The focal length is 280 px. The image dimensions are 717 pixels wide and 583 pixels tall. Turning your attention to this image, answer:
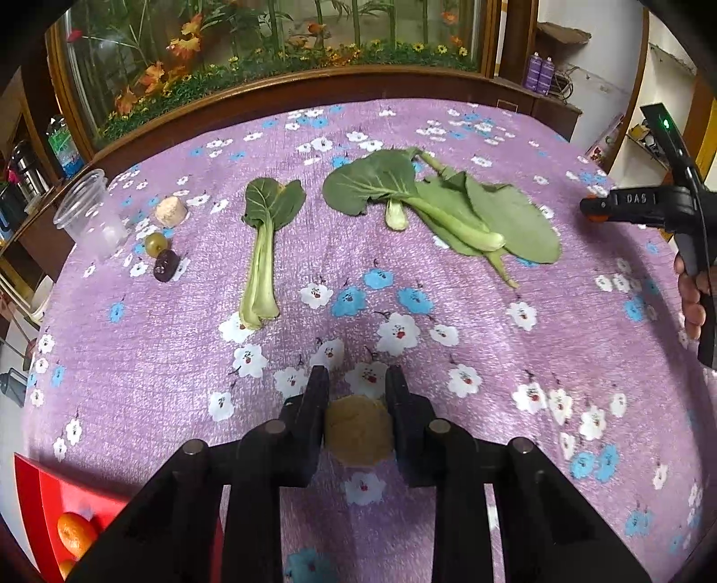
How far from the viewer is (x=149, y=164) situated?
0.321 meters

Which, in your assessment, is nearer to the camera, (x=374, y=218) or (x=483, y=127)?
(x=374, y=218)

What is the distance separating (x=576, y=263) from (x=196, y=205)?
371mm

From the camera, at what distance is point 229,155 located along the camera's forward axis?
29.3 cm

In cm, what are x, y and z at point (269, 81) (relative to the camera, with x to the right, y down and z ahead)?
(-31.9, -79.6, 72.2)

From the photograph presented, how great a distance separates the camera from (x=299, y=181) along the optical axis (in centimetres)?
24.3

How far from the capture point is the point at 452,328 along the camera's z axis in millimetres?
154

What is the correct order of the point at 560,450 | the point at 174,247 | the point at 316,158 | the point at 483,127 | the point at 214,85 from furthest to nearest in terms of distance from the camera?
1. the point at 214,85
2. the point at 483,127
3. the point at 316,158
4. the point at 174,247
5. the point at 560,450

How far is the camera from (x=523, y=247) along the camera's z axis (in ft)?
0.615

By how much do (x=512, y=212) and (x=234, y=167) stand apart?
30.2 centimetres

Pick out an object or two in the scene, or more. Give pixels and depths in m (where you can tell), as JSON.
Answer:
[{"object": "red tray", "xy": [45, 502]}, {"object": "clear plastic cup", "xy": [88, 215]}, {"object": "tan round fruit", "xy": [359, 431], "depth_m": 0.087}, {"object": "single bok choy stalk", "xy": [265, 251], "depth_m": 0.182}, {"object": "table", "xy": [493, 341], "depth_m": 0.147}]

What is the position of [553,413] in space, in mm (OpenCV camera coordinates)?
(113, 64, 120)

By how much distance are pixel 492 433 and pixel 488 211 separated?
16.0 cm

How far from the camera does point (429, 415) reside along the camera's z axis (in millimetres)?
85

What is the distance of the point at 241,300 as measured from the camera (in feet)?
0.551

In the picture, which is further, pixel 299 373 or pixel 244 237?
pixel 244 237

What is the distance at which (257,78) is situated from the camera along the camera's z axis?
2.399 ft

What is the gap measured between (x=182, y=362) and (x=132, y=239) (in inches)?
7.29
